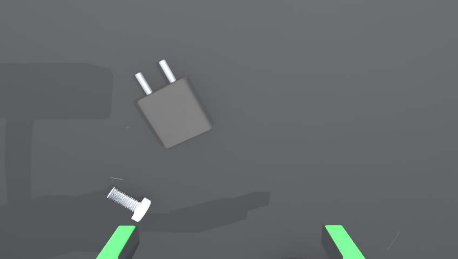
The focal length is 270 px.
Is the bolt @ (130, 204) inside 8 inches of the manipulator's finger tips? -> yes
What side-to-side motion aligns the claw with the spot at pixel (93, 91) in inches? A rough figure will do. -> Roughly 4 inches to the left for the spot at pixel (93, 91).
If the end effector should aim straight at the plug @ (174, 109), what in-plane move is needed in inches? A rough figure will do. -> Needs 1 inch to the left and 3 inches up to point at the plug @ (174, 109).
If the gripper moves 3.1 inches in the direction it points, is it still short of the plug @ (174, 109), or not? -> no
